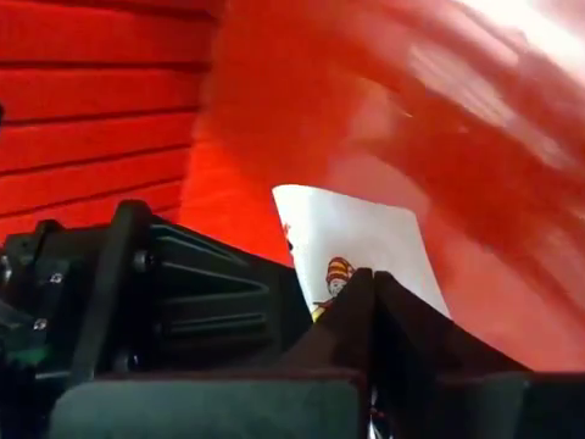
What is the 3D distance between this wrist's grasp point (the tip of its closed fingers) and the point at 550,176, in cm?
9.2

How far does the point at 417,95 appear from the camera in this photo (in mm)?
177

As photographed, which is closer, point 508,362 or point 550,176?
point 508,362

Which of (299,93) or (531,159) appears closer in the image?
(531,159)

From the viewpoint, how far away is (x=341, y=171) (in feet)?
0.75

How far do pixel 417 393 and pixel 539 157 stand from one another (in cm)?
12.2

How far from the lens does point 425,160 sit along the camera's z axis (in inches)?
7.23

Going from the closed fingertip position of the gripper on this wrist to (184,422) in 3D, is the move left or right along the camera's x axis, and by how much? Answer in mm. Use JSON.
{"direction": "left", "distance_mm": 32}

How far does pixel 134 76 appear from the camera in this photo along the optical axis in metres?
0.23

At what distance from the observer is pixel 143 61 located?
0.760 ft

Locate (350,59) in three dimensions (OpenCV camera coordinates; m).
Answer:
(0.030, -0.082, 0.200)

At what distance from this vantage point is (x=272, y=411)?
0.119 feet

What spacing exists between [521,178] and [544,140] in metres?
0.02

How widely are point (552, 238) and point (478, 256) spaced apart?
3.4 cm

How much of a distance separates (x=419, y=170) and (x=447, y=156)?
1.7cm

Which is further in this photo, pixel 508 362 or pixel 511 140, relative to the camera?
pixel 511 140

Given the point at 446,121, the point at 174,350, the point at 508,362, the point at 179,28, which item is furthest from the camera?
the point at 179,28

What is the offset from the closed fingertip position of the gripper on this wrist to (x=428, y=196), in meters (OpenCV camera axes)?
(0.044, -0.030, 0.080)

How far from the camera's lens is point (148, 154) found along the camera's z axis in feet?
0.92

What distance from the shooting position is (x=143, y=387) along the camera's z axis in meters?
0.04

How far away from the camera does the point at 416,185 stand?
0.19 m

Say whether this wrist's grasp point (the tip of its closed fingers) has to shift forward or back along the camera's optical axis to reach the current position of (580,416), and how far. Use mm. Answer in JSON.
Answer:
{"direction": "back", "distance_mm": 74}

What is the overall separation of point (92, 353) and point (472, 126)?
15.5 centimetres

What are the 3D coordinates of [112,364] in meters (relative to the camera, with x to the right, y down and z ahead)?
(-0.040, 0.032, 0.093)

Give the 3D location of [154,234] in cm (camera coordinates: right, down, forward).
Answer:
(-4.3, 0.5, 12.9)

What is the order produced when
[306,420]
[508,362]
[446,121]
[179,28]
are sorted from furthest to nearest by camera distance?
[179,28] > [446,121] > [508,362] > [306,420]

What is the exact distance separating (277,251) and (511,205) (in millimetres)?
172
